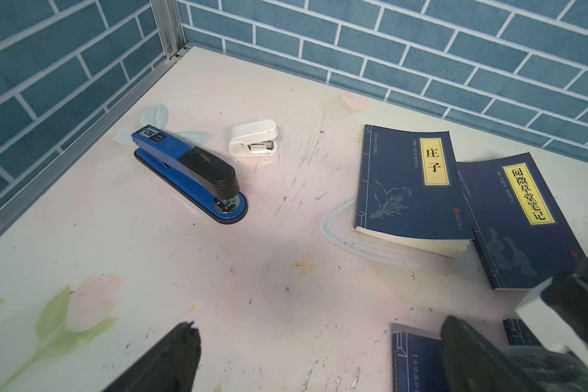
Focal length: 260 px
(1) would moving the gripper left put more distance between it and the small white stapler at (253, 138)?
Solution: No
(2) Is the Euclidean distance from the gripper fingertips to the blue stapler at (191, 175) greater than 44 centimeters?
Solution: No
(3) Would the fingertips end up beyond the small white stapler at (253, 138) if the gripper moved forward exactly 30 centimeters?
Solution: Yes
